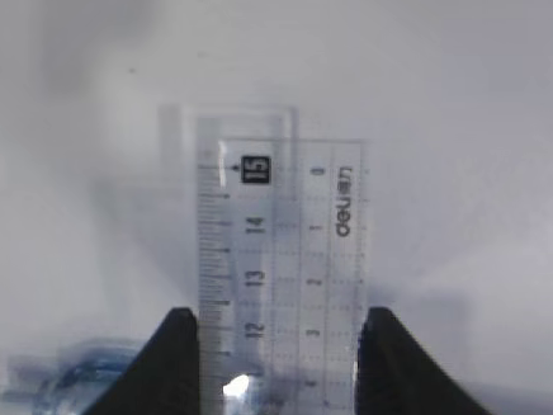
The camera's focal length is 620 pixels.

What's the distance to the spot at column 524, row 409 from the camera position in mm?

About 142 millimetres.

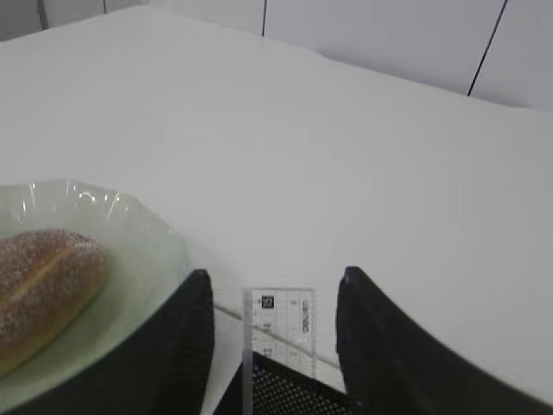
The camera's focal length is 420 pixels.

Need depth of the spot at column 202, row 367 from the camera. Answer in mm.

103 millimetres or so.

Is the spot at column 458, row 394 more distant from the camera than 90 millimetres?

nope

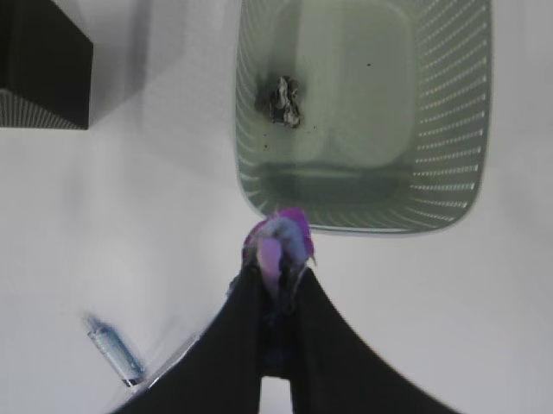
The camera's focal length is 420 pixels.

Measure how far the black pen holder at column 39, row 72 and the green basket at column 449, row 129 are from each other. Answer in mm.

It comes to 271 millimetres.

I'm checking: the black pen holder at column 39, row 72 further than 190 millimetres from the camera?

yep

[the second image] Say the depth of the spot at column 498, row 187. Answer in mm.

Depth: 504 millimetres.

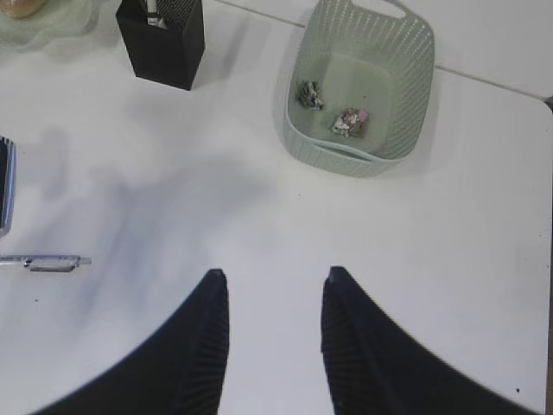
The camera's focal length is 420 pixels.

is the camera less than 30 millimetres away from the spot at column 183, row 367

nope

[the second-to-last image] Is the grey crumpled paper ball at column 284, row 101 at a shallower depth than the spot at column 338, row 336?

nope

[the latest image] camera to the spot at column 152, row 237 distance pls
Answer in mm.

That's 477 millimetres.

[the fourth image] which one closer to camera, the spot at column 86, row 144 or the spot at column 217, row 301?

Going with the spot at column 217, row 301.

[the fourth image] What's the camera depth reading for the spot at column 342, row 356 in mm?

96 millimetres.

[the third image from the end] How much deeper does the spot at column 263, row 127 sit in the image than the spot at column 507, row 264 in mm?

Close to 162 millimetres.

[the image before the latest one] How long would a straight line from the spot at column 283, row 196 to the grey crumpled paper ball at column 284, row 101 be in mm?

Just about 74 millimetres.

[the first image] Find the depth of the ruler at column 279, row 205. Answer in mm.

Its depth is about 132 millimetres.

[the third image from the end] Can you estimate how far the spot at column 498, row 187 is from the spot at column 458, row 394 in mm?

roughly 499 millimetres

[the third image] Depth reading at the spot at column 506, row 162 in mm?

Estimated at 348 millimetres.

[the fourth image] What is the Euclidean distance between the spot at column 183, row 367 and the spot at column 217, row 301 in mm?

Somewhere around 26 millimetres.

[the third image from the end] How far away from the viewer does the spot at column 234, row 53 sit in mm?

Estimated at 769 millimetres.

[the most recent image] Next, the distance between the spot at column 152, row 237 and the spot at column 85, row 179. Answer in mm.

Around 104 millimetres.

